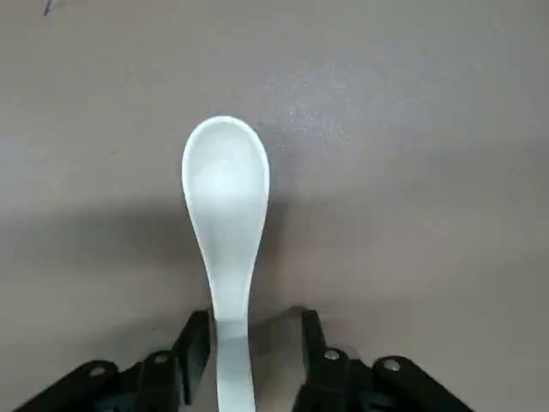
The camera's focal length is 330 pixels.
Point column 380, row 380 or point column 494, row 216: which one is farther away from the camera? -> point column 494, row 216
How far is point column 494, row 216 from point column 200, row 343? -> approx. 143 mm
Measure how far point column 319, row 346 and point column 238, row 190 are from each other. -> approx. 67 mm
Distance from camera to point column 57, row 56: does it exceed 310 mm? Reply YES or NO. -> NO
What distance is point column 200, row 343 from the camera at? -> approx. 132 mm
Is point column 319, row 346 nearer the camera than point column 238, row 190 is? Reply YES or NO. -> YES
